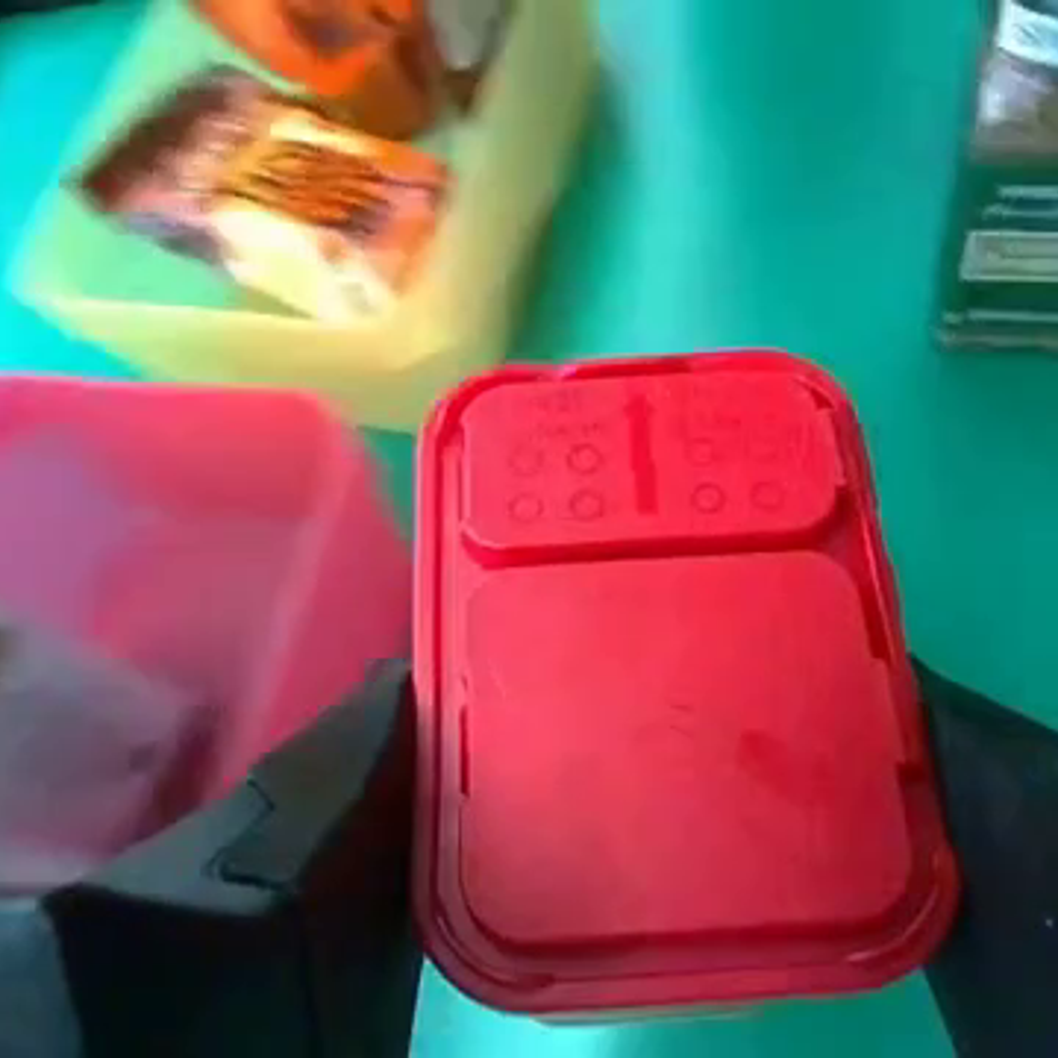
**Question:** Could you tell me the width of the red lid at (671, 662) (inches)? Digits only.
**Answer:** 1.8

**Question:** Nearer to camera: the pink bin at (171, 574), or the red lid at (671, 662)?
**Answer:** red lid

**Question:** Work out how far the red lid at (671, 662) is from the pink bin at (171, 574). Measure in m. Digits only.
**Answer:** 0.242

